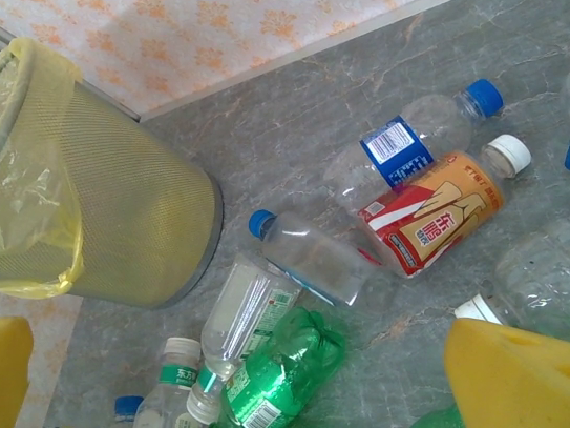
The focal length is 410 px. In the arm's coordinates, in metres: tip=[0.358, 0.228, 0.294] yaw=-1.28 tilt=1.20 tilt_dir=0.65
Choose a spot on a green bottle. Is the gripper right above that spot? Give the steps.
Green bottle: at (287, 365)
Spot straight below the gripper: (526, 417)
Gap right in the picture ~ -0.143 m
Gap up in the picture ~ 0.042 m
Picture right, in the arm's axes = (cos(yaw), sin(yaw)) = (cos(-1.28), sin(-1.28)) = (0.287, -0.958)
Picture up, in the arm's axes = (-sin(yaw), cos(yaw)) = (0.958, 0.287)
Move = gap right * picture right + gap up * picture up = -0.143 * (0.287, -0.958) + 0.042 * (0.958, 0.287) = (-0.001, 0.149) m
Target = tip + move = (0.358, 0.228) + (-0.001, 0.149) = (0.357, 0.377) m
Length of the move = sqrt((-0.001)**2 + 0.149**2) = 0.149 m
Lined up (within 0.02 m)? 0.149 >= 0.02, so no
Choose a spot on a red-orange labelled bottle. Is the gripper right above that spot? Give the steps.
Red-orange labelled bottle: at (434, 212)
Spot straight below the gripper: (526, 417)
Gap right in the picture ~ -0.003 m
Gap up in the picture ~ 0.127 m
Picture right, in the arm's axes = (cos(yaw), sin(yaw)) = (cos(-1.28), sin(-1.28)) = (0.287, -0.958)
Picture up, in the arm's axes = (-sin(yaw), cos(yaw)) = (0.958, 0.287)
Move = gap right * picture right + gap up * picture up = -0.003 * (0.287, -0.958) + 0.127 * (0.958, 0.287) = (0.121, 0.039) m
Target = tip + move = (0.358, 0.228) + (0.121, 0.039) = (0.479, 0.267) m
Length of the move = sqrt(0.121**2 + 0.039**2) = 0.127 m
Lined up (within 0.02 m)? 0.127 >= 0.02, so no
